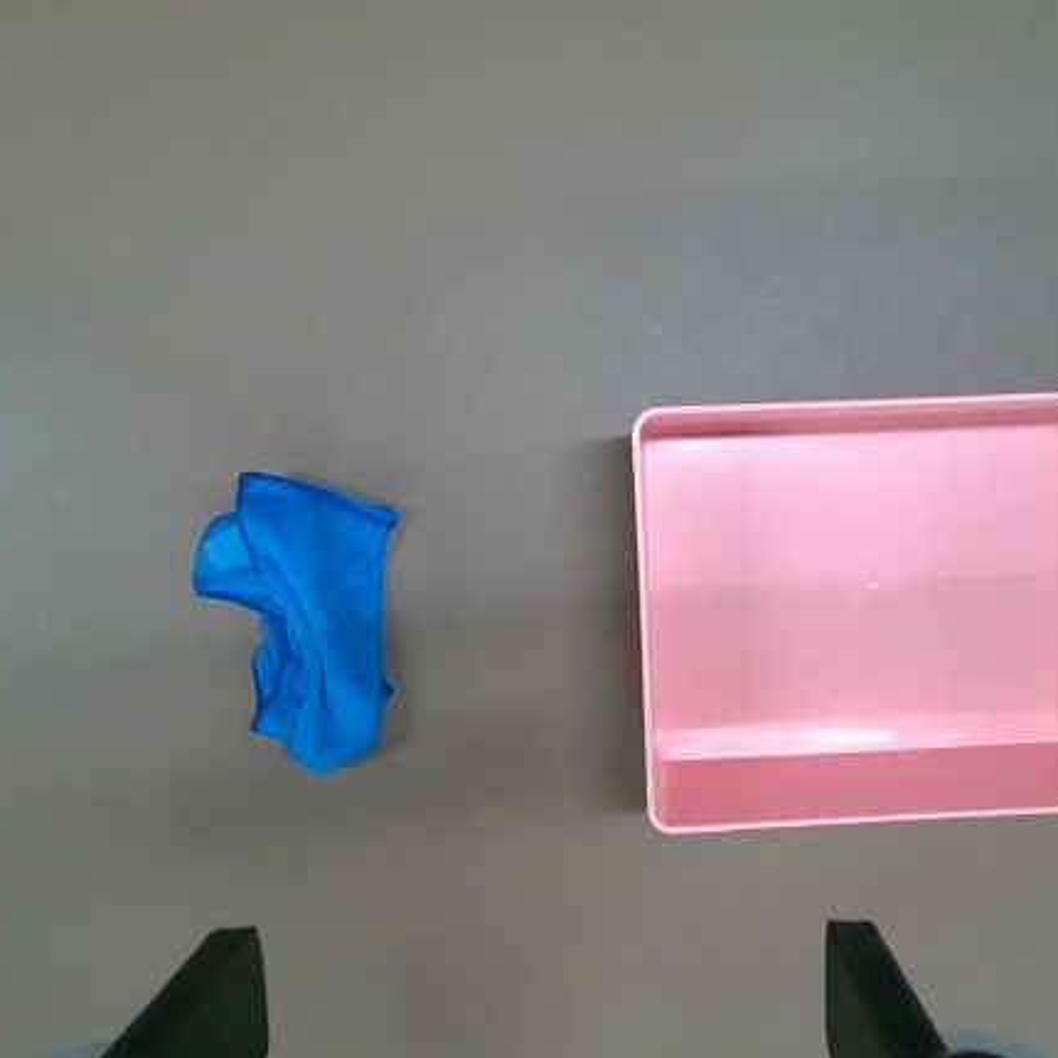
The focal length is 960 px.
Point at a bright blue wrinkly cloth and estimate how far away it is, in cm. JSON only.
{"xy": [298, 552], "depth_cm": 58.9}
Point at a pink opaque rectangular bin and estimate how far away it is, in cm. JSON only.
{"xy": [923, 608], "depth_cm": 62.1}
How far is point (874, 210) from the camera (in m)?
0.590
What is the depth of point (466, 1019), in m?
0.664
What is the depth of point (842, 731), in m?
0.632
